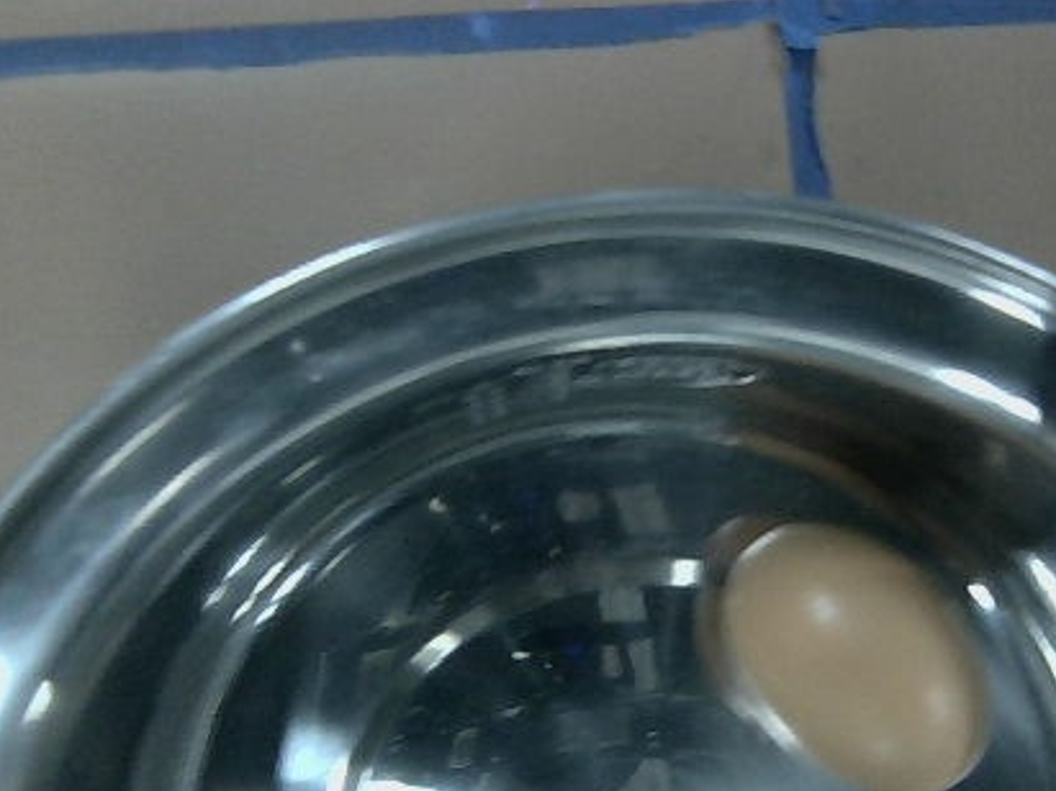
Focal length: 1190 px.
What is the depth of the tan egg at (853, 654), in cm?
23.3
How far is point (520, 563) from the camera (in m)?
0.246
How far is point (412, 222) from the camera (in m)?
0.289
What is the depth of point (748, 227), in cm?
17.0
